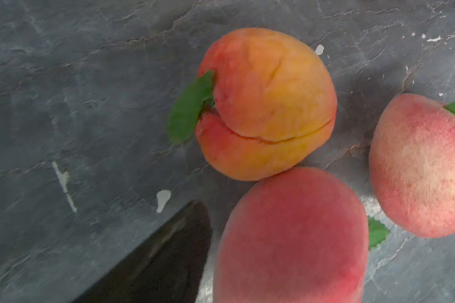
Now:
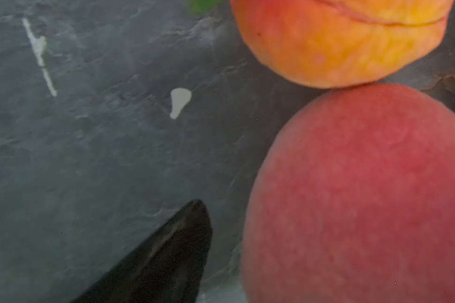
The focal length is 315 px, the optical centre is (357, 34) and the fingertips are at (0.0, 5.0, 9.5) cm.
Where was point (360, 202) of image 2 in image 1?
[273, 244]
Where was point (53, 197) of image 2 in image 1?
[76, 285]
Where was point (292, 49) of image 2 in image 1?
[234, 165]
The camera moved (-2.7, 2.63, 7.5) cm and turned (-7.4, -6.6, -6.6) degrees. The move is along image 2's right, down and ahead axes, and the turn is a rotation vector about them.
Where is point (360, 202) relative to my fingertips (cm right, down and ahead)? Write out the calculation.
Match in image 1: (273, 244)
Lens distortion: small
Corrected for the turn = (273, 244) rotated by (7.4, 6.6, 6.6) degrees = (296, 177)
Shift in x = 296 − 360 = -64 px
Pixels from centre = 296 − 357 = -61 px
Depth = (focal length × move right − pixels from centre × move ahead) / shift = (315 × (-2.7) − (-61) × 7.5) / (-64) = (-850.5 − (-457.5)) / (-64) = -393 / (-64) = 6.1 cm
Right of the camera ≈ 0.1 cm
Down from the camera ≈ 3.1 cm
Offset = (right, down, depth) − fingertips = (0.1, 3.1, 6.1) − (0.0, 5.0, 9.5) = (0.1, -1.9, -3.4) cm
If I closed now, would that point be between the fingertips? no
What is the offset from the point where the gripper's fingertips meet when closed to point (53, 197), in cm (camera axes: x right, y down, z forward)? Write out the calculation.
Match in image 1: (76, 285)
Lens distortion: small
Corrected for the turn = (76, 285) rotated by (7.4, 6.6, 6.6) degrees = (133, 181)
Shift in x = 133 − 53 = 80 px
Pixels from centre = 133 − 357 = -224 px
Depth = (focal length × move right − pixels from centre × move ahead) / shift = (315 × (-2.7) − (-224) × 7.5) / 80 = (-850.5 − (-1680)) / 80 = 829.5 / 80 = 10.4 cm
Right of the camera ≈ -10.1 cm
Down from the camera ≈ 5.1 cm
Offset = (right, down, depth) − fingertips = (-10.1, 5.1, 10.4) − (0.0, 5.0, 9.5) = (-10.1, 0.1, 0.9) cm
If I closed now, would that point be between the fingertips? no
